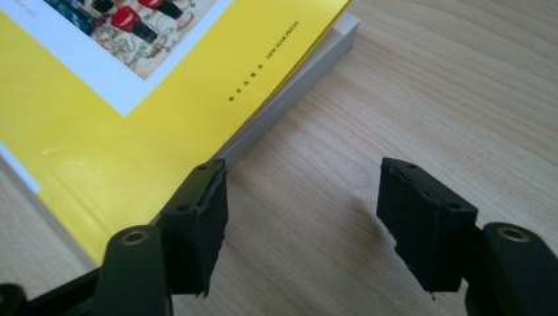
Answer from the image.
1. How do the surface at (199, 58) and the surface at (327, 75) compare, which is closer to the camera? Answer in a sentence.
That's the surface at (199, 58).
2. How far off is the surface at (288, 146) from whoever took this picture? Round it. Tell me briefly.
About 12 centimetres from the camera.
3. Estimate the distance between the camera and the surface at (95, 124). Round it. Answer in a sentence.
It's about 11 centimetres away.
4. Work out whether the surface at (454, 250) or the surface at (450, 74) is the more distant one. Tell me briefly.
The surface at (450, 74).
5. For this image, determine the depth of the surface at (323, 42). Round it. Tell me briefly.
Somewhere near 13 centimetres.
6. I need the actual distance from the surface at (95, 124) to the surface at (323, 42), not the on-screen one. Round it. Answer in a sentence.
I get 10 centimetres.
